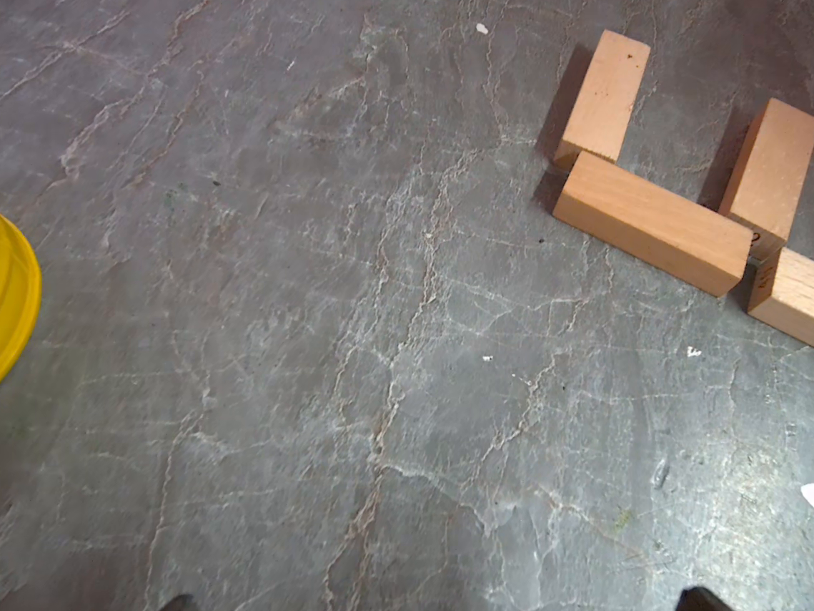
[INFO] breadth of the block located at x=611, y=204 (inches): 1.1
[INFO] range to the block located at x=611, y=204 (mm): 195
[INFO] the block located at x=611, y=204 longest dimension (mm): 76
